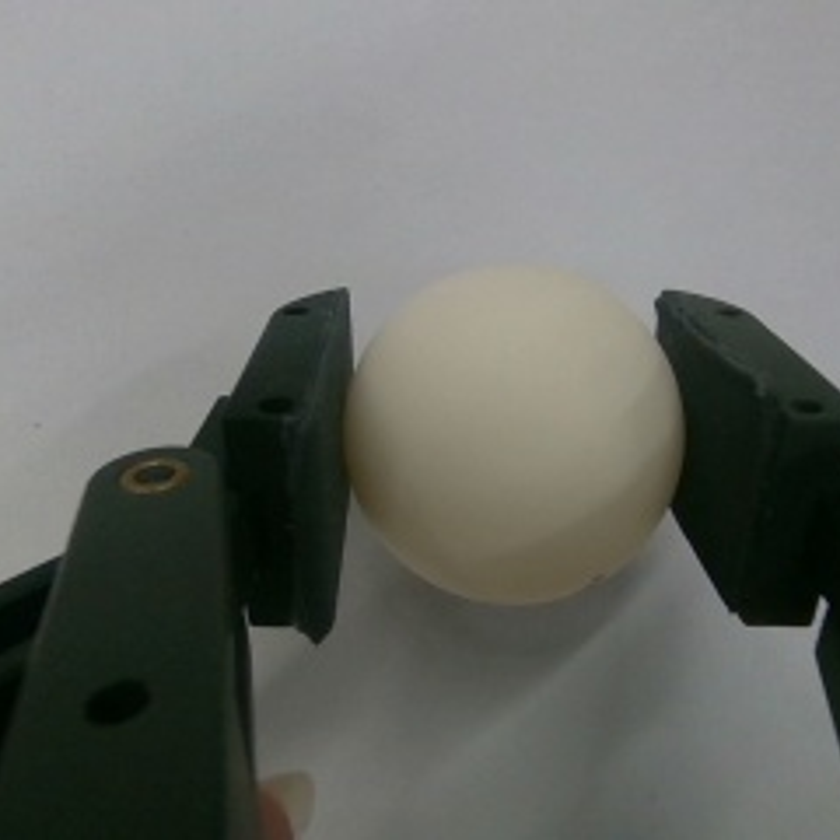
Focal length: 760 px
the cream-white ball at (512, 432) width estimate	3.6 cm
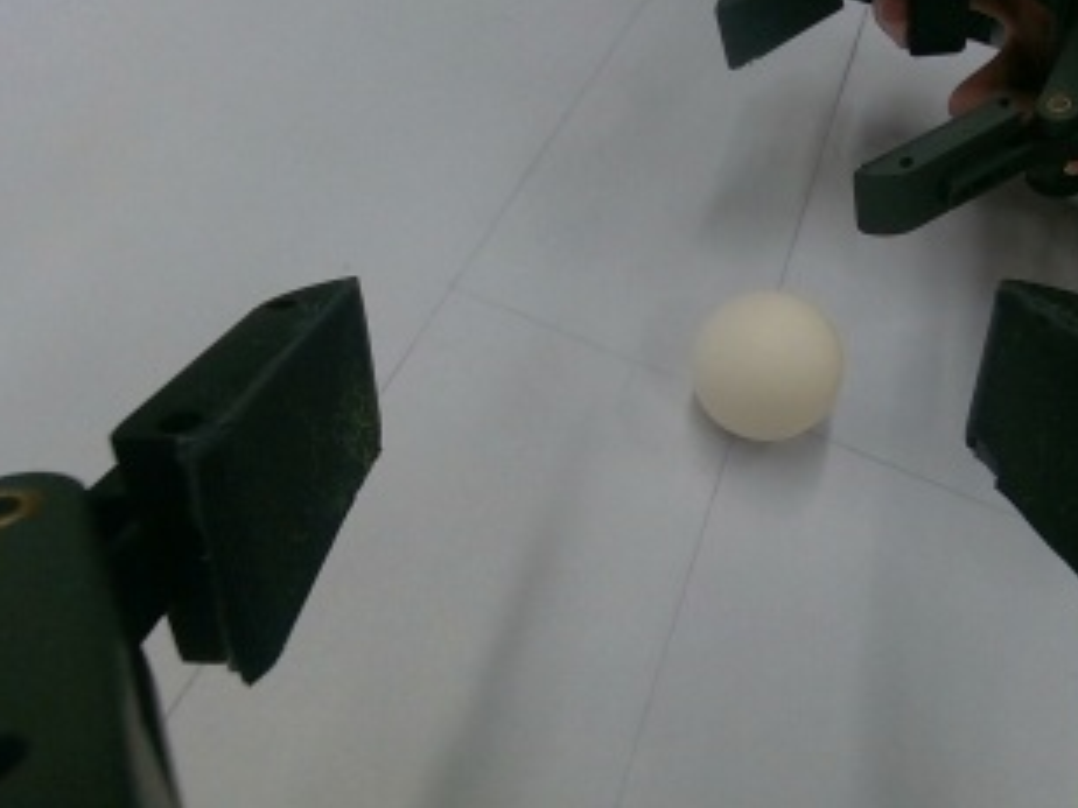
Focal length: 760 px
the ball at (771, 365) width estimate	3.8 cm
